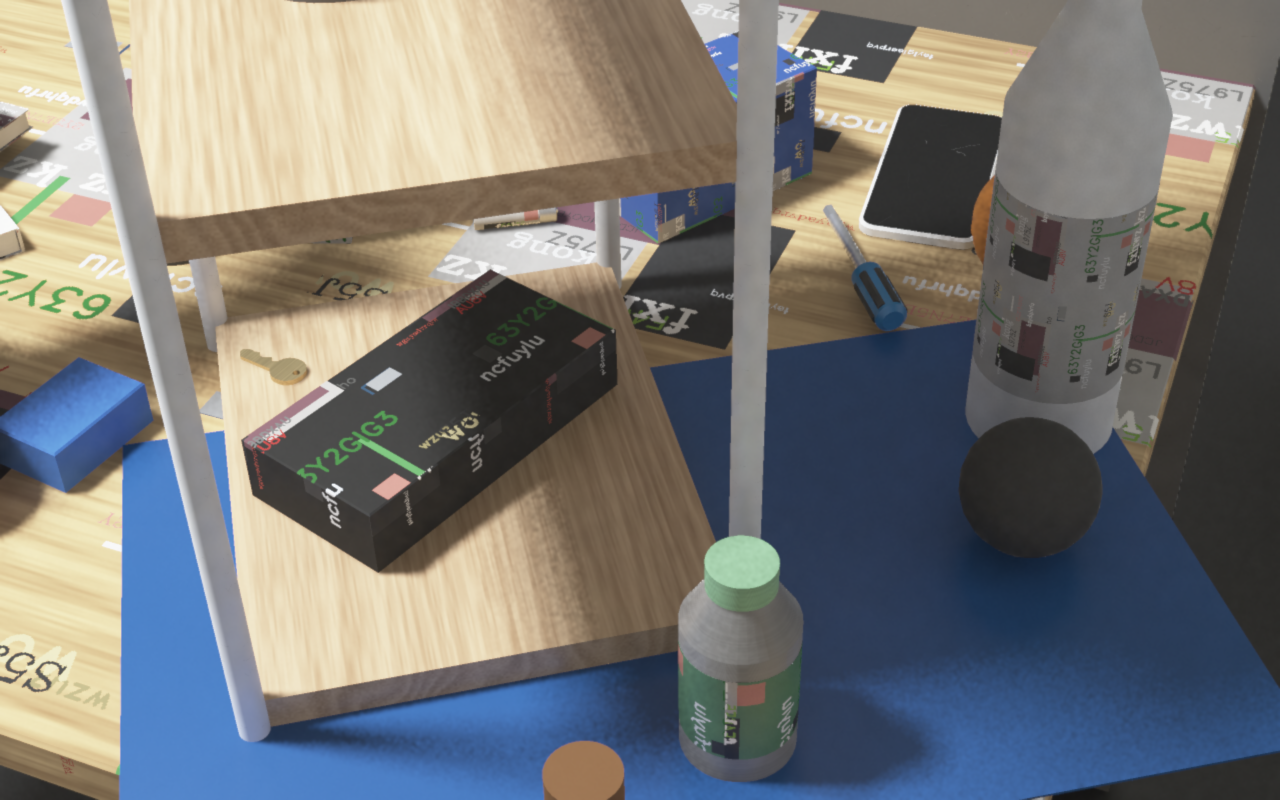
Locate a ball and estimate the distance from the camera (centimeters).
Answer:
[1030,487], 83.5 centimeters

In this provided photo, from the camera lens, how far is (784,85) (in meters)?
1.085

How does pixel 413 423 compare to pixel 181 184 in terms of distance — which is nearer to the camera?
pixel 181 184

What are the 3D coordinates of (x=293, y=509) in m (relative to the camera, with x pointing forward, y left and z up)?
(0.875, 0.166, -0.052)

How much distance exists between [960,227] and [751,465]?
0.372 m

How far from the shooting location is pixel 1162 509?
2.961ft

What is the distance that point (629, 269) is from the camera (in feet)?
3.507

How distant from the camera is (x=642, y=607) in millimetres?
834

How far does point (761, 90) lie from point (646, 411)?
1.035 ft

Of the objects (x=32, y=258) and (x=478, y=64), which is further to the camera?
(x=32, y=258)

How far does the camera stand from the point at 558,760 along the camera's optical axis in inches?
28.00

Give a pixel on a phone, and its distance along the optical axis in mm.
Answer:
[931, 176], 1124 mm

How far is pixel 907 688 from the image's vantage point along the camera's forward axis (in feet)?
2.679

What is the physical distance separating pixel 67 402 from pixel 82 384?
0.015 m

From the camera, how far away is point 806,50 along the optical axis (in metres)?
1.264

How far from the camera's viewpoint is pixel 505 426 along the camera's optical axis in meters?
0.888

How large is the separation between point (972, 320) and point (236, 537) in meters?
0.422

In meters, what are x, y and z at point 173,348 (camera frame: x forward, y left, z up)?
(0.662, 0.169, 0.019)
